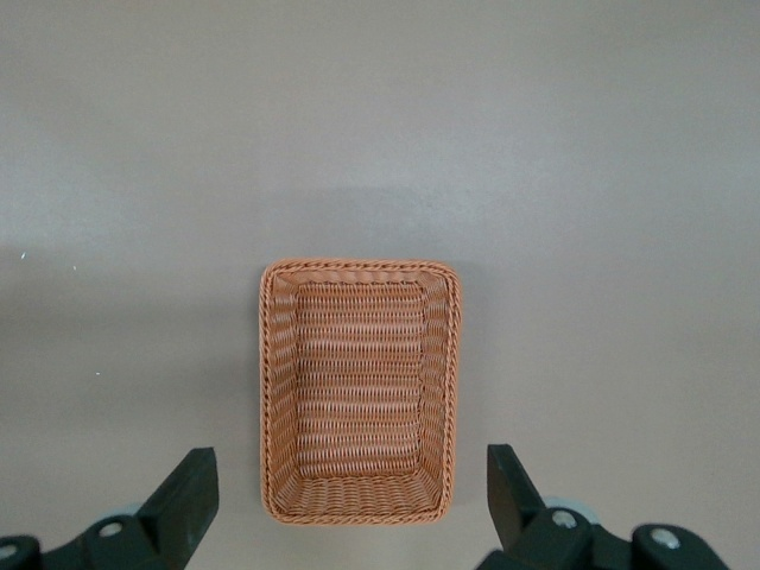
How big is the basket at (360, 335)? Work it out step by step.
Actual size ~ 33.4 cm
Edge pixels: (360, 260), (360, 523)
Size in the image = 523 - 260 = 263 px
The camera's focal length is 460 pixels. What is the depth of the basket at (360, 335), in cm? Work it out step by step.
Distance from the camera = focal length * actual size / size in the image = 460 * 33.4 / 263 = 58.4 cm
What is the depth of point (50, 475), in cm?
62.0
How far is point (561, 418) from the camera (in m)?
0.638
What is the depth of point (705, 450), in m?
0.650
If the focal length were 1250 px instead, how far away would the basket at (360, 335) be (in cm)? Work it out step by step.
Distance from the camera = focal length * actual size / size in the image = 1250 * 33.4 / 263 = 158.7 cm
